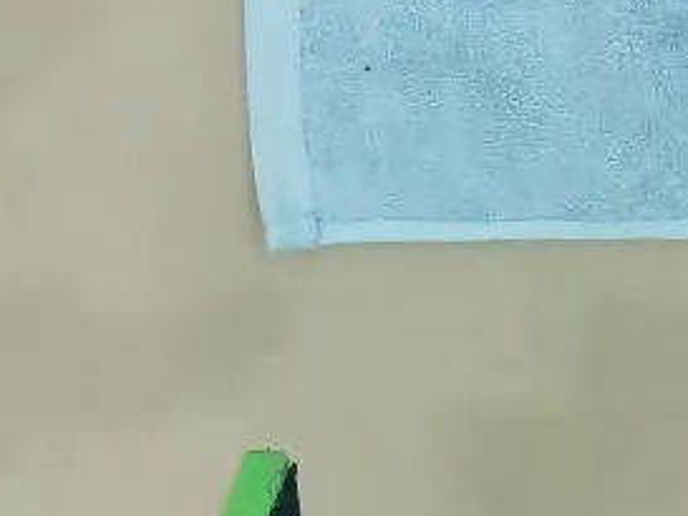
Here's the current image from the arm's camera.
Could you tell me how far apart the spot at pixel column 34, row 509 and the spot at pixel column 374, row 152 really are, in centimetres?
21.6 cm

Please tell me the depth of the spot at pixel column 107, row 424 as seen from the camera. Measure in centimetres.
34.5 cm

If you stretched a string from the spot at pixel column 424, row 288 straight to the spot at pixel column 301, row 220, how long would it be, in centimetres?
4.7 cm

Measure how far the spot at pixel column 679, row 303 and the spot at pixel column 107, row 424 are from each other. Measure in centimetres.
21.7 cm

I'd like the distance from the camera to the spot at pixel column 424, row 288. Measure in centimetres.
30.4 cm

How far back from the lens is the spot at pixel column 679, row 303, in centimetres?
29.0 cm

How far into the scene is the spot at pixel column 34, row 509, counting from the camera, in centimetres?
36.8 cm

How far does the camera sit from the spot at pixel column 374, row 152, in centimetres?
29.1 cm

